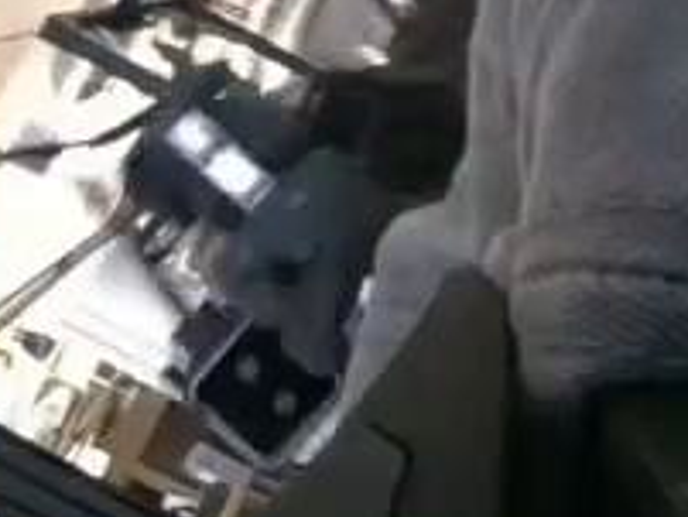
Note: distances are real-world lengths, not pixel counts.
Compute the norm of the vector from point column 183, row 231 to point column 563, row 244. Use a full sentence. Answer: The distance of point column 183, row 231 from point column 563, row 244 is about 29.2 centimetres.
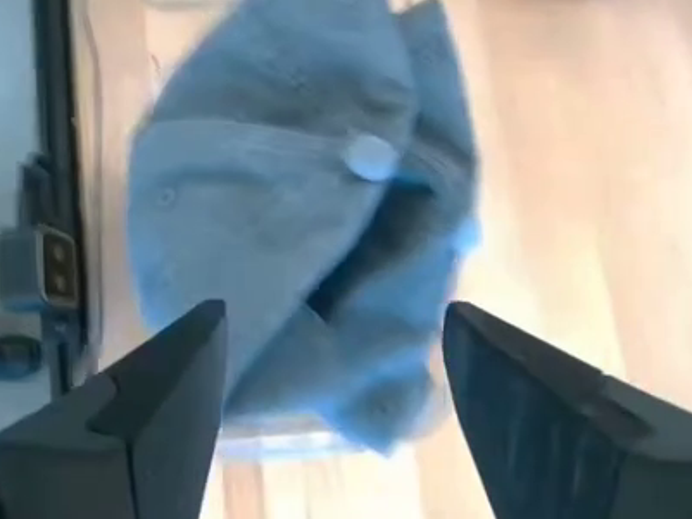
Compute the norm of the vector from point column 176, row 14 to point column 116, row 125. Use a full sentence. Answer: The distance of point column 176, row 14 from point column 116, row 125 is about 9.0 centimetres.
